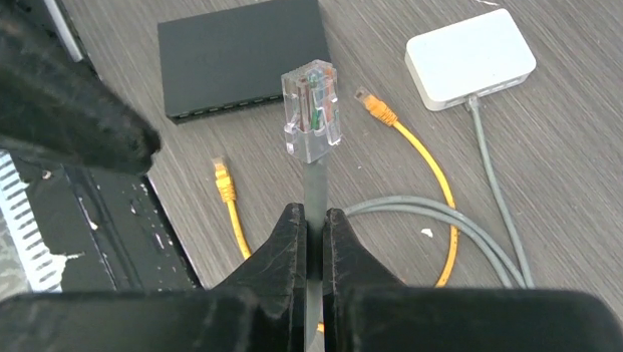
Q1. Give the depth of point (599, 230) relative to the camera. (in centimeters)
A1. About 36.1 cm.

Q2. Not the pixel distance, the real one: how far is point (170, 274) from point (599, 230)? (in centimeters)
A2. Around 37.3 cm, point to point.

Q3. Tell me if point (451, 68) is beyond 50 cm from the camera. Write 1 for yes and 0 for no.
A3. 0

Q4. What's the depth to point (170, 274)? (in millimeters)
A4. It's about 386 mm away.

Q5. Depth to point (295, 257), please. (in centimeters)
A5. 9.6 cm or so.

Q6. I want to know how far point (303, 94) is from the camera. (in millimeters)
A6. 95 mm, roughly.

